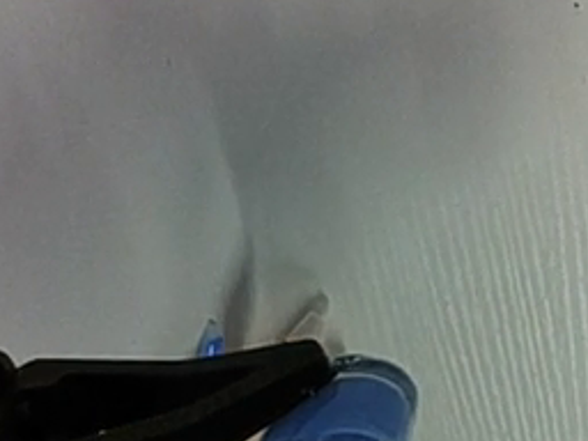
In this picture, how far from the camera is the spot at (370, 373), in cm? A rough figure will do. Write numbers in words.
sixteen centimetres

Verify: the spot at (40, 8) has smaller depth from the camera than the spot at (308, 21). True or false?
false

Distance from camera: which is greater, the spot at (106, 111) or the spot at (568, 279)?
the spot at (106, 111)

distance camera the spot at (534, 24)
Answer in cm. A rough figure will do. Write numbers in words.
twenty-five centimetres

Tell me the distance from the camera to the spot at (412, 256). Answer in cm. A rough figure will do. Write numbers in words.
twenty-nine centimetres

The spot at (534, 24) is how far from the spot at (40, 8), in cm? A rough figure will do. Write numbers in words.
twenty-three centimetres

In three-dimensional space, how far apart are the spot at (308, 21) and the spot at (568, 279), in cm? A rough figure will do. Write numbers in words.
thirteen centimetres

